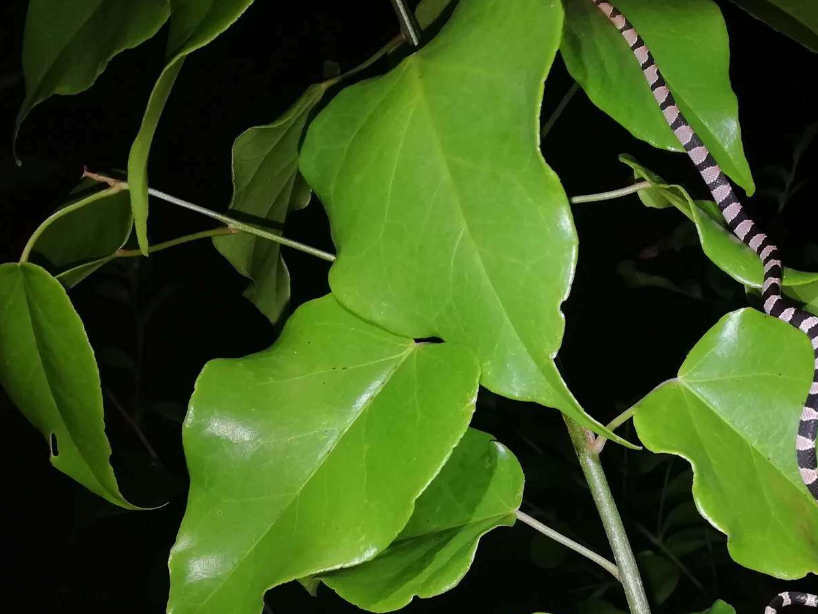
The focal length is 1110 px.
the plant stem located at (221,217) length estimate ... 7 centimetres.
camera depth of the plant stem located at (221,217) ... 31 centimetres.
